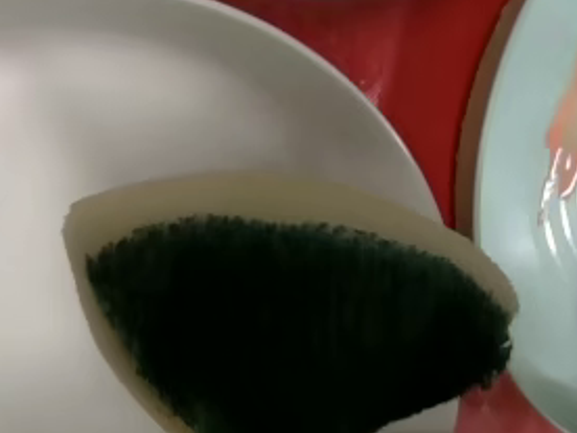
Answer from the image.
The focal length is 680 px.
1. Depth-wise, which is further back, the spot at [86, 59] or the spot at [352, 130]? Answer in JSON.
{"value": "spot at [352, 130]"}
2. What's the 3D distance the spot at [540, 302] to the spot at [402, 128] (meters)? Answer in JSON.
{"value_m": 0.082}
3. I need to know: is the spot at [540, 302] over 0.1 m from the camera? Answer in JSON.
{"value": true}
